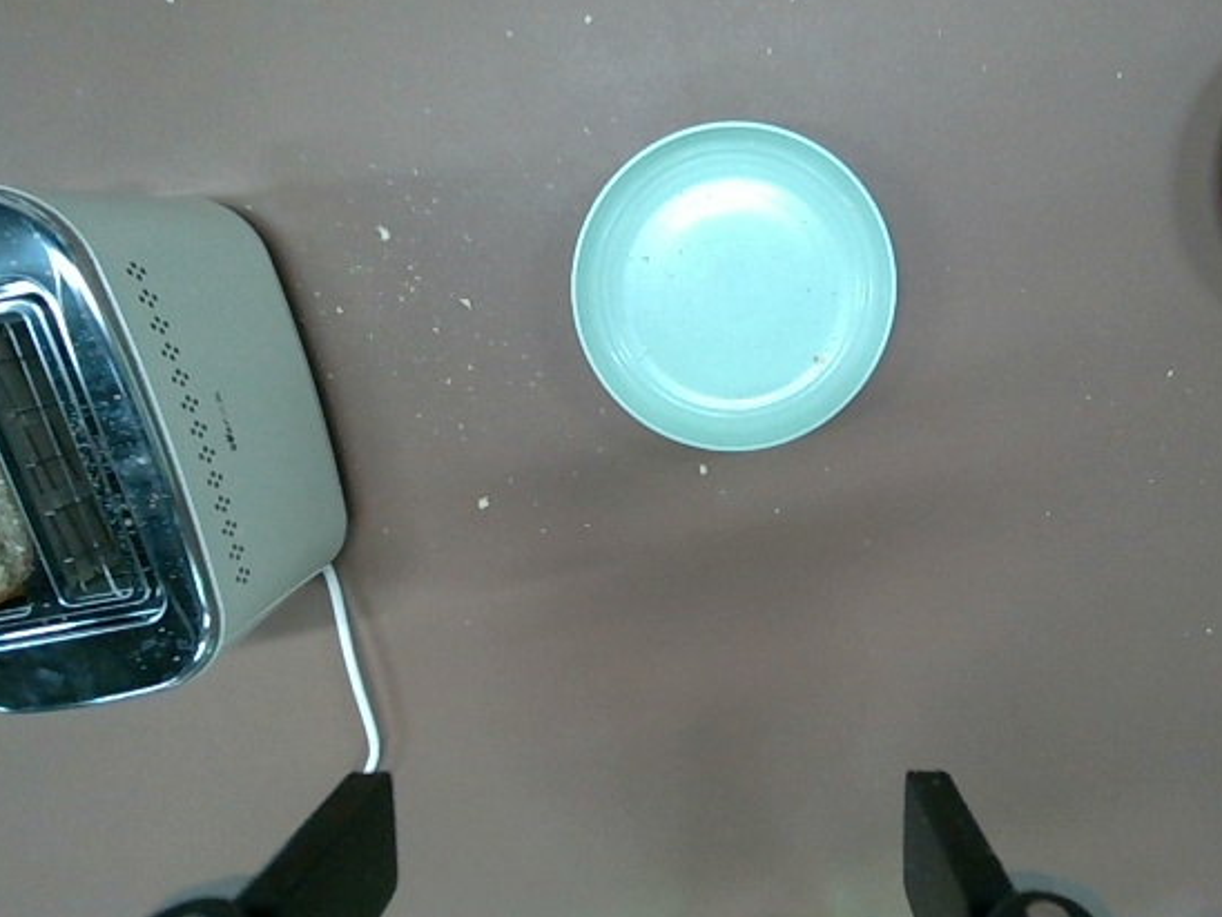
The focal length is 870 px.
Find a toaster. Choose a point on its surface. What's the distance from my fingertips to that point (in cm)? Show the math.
Where the fingertips would meet: at (653, 789), depth ~ 16.4 cm
Toaster: at (168, 496), depth ~ 40.4 cm
Ahead = object depth - fingertip depth = 40.4 - 16.4 = 24.0 cm
Right of the fingertips ~ -24.4 cm
Down from the fingertips ~ -4.6 cm
Distance = sqrt(ahead**2 + right**2 + down**2) = sqrt(24.0**2 + (-24.4)**2 + (-4.6)**2) = 34.5 cm
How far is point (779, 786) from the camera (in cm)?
64.7
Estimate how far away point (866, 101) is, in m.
0.521
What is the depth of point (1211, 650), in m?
0.615
